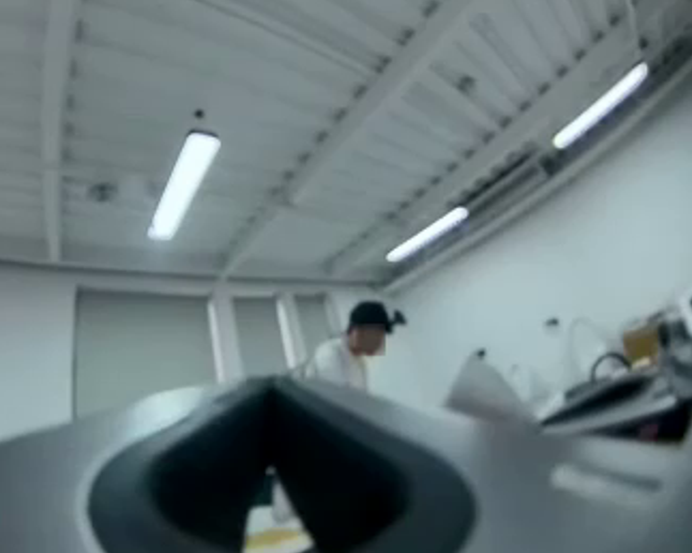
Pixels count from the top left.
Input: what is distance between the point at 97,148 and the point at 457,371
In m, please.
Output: Just about 5.31 meters.
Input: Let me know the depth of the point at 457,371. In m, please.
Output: The point at 457,371 sits about 5.02 meters away.
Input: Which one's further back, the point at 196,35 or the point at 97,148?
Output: The point at 97,148 is further away.
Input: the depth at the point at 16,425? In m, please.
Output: About 1.77 meters.
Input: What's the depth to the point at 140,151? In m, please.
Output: Looks like 1.80 meters.
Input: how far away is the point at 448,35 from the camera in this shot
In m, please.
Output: It's about 1.57 meters away.
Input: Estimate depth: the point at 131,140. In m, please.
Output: The depth is 1.69 meters.
